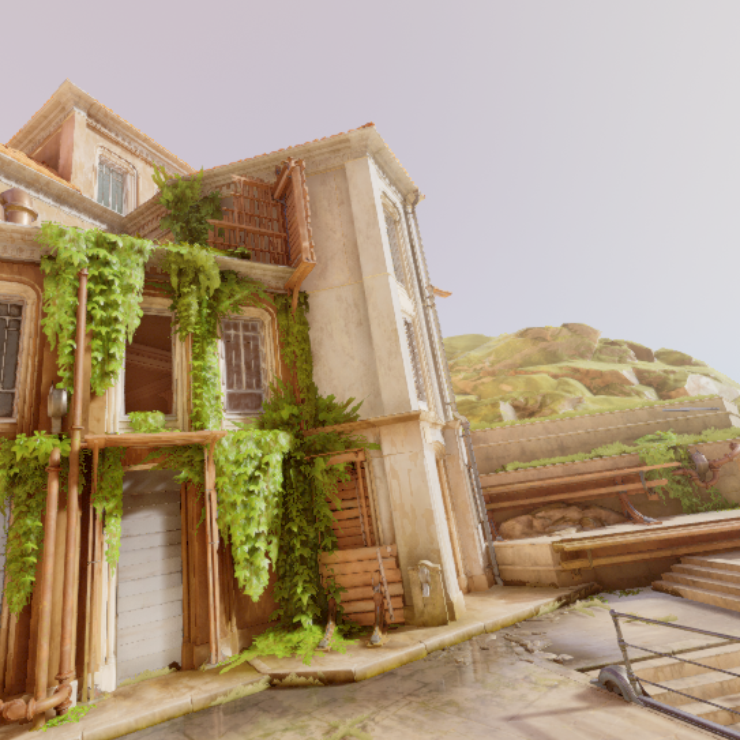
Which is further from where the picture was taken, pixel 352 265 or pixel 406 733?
pixel 352 265

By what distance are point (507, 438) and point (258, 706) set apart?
37.4ft

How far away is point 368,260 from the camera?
1197 centimetres

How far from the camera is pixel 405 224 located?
15.0m

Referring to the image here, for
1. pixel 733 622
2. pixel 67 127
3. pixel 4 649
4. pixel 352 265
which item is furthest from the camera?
pixel 67 127

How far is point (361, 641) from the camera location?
8.67m

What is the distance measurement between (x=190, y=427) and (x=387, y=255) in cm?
685

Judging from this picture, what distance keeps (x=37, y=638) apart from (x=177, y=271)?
768 centimetres

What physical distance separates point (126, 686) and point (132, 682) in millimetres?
118

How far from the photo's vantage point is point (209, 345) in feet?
34.2

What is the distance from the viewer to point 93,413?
880 centimetres

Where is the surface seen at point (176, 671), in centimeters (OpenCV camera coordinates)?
(-378, 586, 828)

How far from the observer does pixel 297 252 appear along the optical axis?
39.2 ft

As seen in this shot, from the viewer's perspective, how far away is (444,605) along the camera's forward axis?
9.09m

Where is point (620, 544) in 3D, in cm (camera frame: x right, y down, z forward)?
(617, 431, 1102)

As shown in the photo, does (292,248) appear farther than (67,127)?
No

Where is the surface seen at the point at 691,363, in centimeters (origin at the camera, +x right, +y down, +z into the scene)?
(1967, -42, 2766)

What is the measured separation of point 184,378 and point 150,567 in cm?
409

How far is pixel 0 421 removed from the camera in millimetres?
8161

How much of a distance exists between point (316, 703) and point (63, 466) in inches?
239

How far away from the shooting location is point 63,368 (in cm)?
832

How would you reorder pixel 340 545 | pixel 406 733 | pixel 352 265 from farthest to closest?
pixel 352 265
pixel 340 545
pixel 406 733

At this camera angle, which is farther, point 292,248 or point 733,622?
point 292,248
